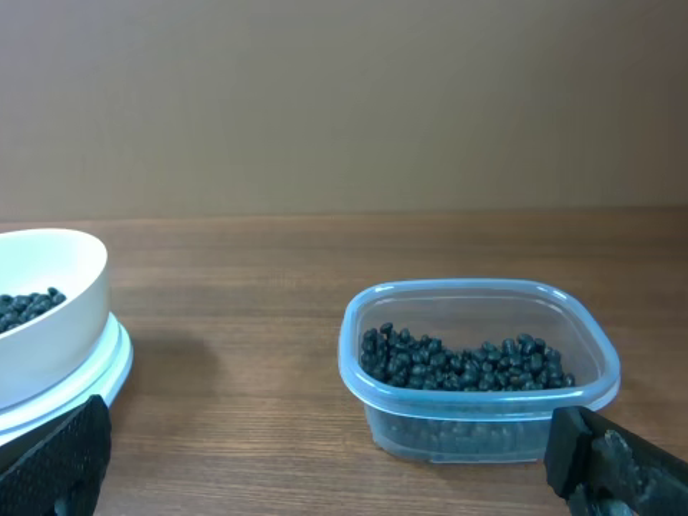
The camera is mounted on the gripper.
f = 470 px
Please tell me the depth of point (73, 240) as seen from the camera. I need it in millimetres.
369 millimetres

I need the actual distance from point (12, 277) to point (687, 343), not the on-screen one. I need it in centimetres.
56.3 centimetres

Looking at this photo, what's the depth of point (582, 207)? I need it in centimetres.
61.7 centimetres

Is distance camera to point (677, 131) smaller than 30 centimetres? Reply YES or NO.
NO

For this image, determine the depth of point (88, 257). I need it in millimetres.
361 millimetres

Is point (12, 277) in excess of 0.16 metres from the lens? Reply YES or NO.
YES

